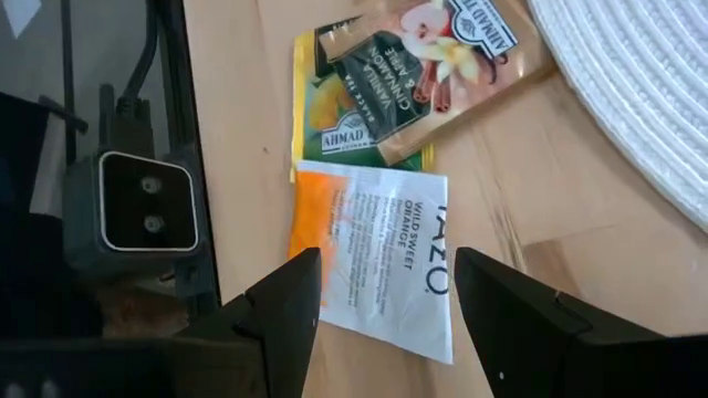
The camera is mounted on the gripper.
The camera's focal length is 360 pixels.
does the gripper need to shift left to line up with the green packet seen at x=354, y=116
yes

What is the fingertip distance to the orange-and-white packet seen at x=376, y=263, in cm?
3.6cm from the fingertips.

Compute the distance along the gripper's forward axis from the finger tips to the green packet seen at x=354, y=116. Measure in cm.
That'd be 5.8cm.

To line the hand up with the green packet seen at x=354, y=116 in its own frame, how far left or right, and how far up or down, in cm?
You'd move 1.3cm to the left and 3.5cm up.

